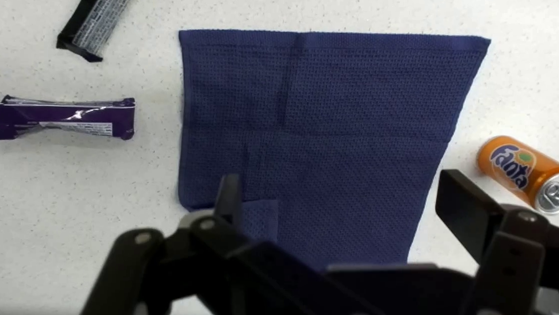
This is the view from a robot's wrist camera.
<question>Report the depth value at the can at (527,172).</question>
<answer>41.0 centimetres.</answer>
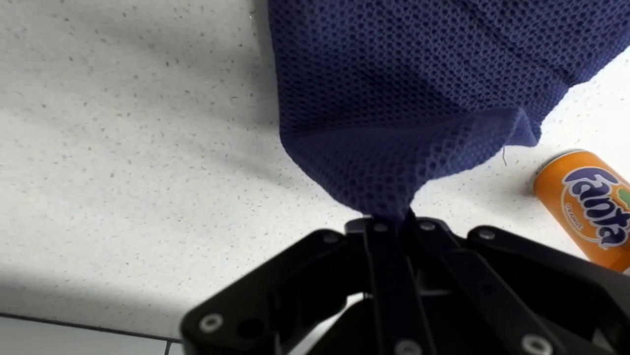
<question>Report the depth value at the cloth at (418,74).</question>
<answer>22.6 centimetres.</answer>
